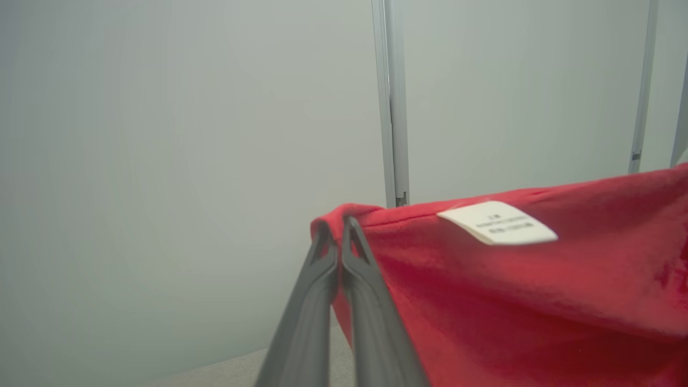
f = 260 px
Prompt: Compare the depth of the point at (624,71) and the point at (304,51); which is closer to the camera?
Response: point at (304,51)

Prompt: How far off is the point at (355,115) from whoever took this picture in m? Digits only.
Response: 0.630

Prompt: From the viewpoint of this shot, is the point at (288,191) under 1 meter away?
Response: Yes

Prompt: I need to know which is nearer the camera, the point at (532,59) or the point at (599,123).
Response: point at (532,59)

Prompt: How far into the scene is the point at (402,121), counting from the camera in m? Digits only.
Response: 0.677

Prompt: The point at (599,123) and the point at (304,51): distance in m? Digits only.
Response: 0.997

